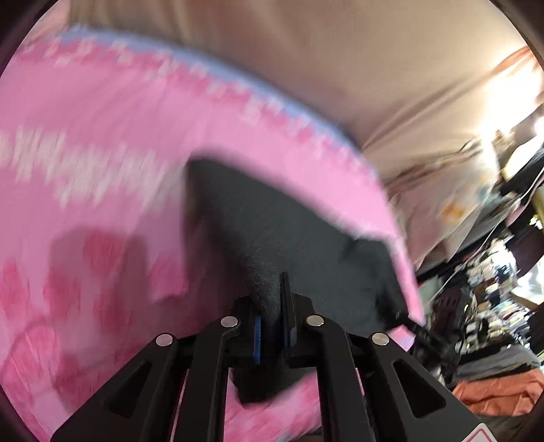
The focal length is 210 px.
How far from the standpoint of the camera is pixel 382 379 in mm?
43

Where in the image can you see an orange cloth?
(500, 394)

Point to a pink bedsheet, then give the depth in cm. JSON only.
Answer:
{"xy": [112, 143], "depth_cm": 15.0}

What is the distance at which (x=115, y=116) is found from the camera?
160 mm

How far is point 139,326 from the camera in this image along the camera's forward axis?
0.365ft

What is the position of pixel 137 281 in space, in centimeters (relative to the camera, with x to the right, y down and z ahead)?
(-9.8, 3.8, 12.5)

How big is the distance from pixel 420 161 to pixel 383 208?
314 millimetres

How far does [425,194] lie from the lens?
25.00 inches

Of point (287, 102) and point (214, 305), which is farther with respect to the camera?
point (287, 102)

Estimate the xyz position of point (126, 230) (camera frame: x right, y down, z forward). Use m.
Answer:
(-0.114, 0.002, 0.135)

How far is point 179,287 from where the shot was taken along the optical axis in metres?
0.15

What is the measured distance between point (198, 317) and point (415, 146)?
821 millimetres

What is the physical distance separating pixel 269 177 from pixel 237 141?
0.235 feet

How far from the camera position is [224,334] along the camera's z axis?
0.07 meters

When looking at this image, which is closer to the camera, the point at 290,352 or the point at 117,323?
the point at 290,352

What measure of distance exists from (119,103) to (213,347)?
0.27 metres

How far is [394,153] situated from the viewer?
2.100ft

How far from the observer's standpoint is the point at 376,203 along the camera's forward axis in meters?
0.58

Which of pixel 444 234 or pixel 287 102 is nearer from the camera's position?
pixel 287 102
